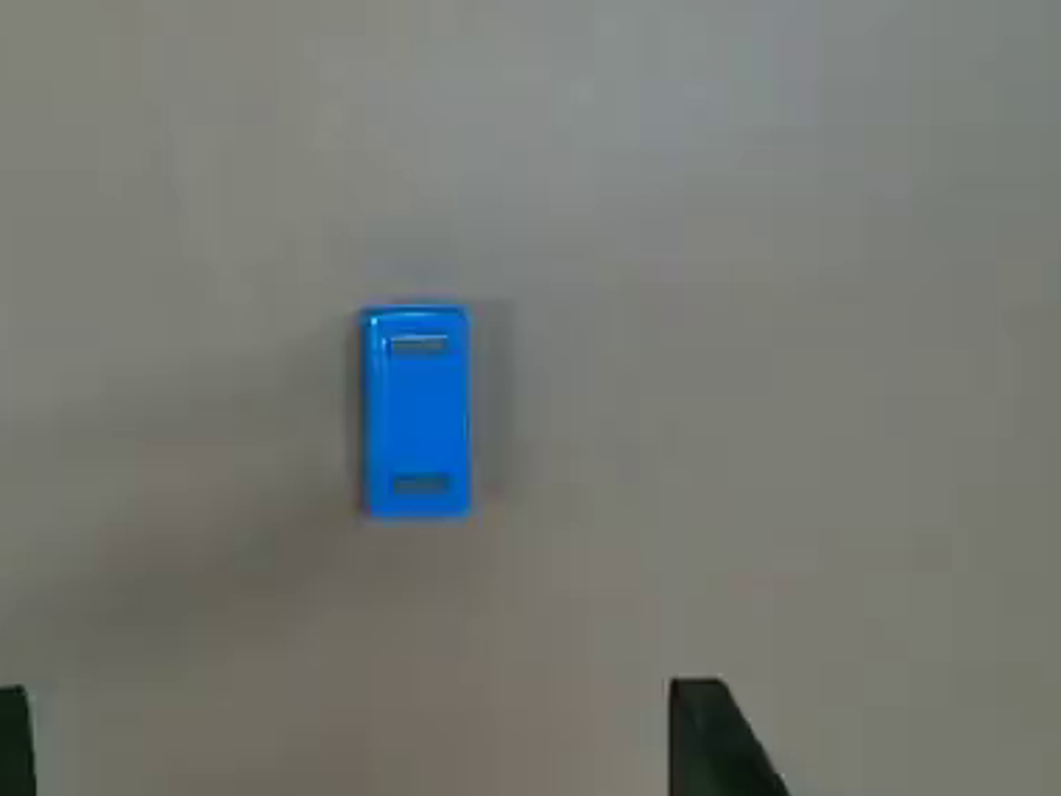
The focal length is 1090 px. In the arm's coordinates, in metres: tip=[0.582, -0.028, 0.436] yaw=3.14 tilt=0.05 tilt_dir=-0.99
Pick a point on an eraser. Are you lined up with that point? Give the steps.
Eraser: pixel (417, 411)
Going straight down, the gripper lands at: (429, 362)
Gap right in the picture ≈ -0.007 m
Gap up in the picture ≈ -0.025 m
Picture right, in the arm's axes = (cos(yaw), sin(yaw)) = (cos(3.14), sin(3.14)) = (-1.000, 0.002)
Picture up, in the arm's axes = (-sin(yaw), cos(yaw)) = (-0.002, -1.000)
Move = gap right × picture right + gap up × picture up = -0.007 × (-1.000, 0.002) + (-0.025) × (-0.002, -1.000) = (0.007, 0.025) m
Target = tip + move = (0.582, -0.028) + (0.007, 0.025) = (0.589, -0.003) m
Distance to move = √(0.007² + 0.025²) = 0.026 m
Lined up (within 0.02 m)? 0.026 ≥ 0.02, so no
